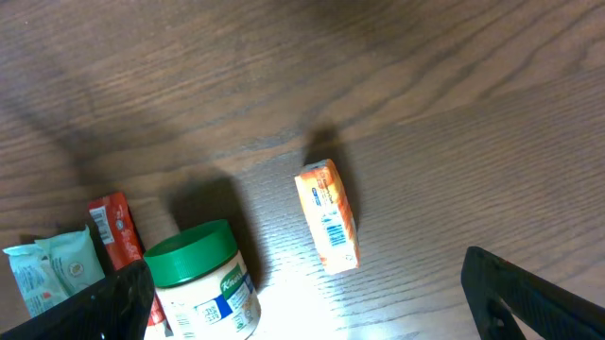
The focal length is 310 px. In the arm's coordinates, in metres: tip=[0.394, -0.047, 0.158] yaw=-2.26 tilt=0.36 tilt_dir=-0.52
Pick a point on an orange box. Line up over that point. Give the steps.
Orange box: pixel (322, 195)
Going straight down, the gripper lands at: (310, 207)
Gap right in the image ~ 0.008 m
Gap up in the image ~ 0.009 m
Image right, in the arm's axes = (cos(yaw), sin(yaw)) = (cos(-2.26), sin(-2.26)) = (-0.636, -0.772)
Image up, in the arm's axes = (-sin(yaw), cos(yaw)) = (0.772, -0.636)
Move = gap right * image right + gap up * image up = 0.008 * (-0.636, -0.772) + 0.009 * (0.772, -0.636) = (0.002, -0.012) m
New position = tip + move = (0.394, -0.047) + (0.002, -0.012) = (0.396, -0.059) m
Distance to move = sqrt(0.002**2 + (-0.012)**2) = 0.012 m
Lined up to begin with (within 0.02 m)? 0.012 < 0.02, so yes
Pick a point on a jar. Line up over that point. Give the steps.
Jar: pixel (204, 288)
Going straight down, the gripper lands at: (310, 207)
Gap right in the image ~ -0.072 m
Gap up in the image ~ -0.056 m
Image right, in the arm's axes = (cos(yaw), sin(yaw)) = (cos(-2.26), sin(-2.26)) = (-0.636, -0.772)
Image up, in the arm's axes = (-sin(yaw), cos(yaw)) = (0.772, -0.636)
Move = gap right * image right + gap up * image up = -0.072 * (-0.636, -0.772) + (-0.056) * (0.772, -0.636) = (0.003, 0.091) m
New position = tip + move = (0.394, -0.047) + (0.003, 0.091) = (0.397, 0.044) m
Distance to move = sqrt(0.003**2 + 0.091**2) = 0.091 m
Lined up to begin with (within 0.02 m)? 0.091 >= 0.02, so no
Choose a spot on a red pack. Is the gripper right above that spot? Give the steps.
Red pack: pixel (108, 209)
Going straight down, the gripper lands at: (310, 207)
Gap right in the image ~ -0.178 m
Gap up in the image ~ -0.015 m
Image right, in the arm's axes = (cos(yaw), sin(yaw)) = (cos(-2.26), sin(-2.26)) = (-0.636, -0.772)
Image up, in the arm's axes = (-sin(yaw), cos(yaw)) = (0.772, -0.636)
Move = gap right * image right + gap up * image up = -0.178 * (-0.636, -0.772) + (-0.015) * (0.772, -0.636) = (0.102, 0.147) m
New position = tip + move = (0.394, -0.047) + (0.102, 0.147) = (0.496, 0.100) m
Distance to move = sqrt(0.102**2 + 0.147**2) = 0.179 m
Lined up (within 0.02 m)? 0.179 >= 0.02, so no
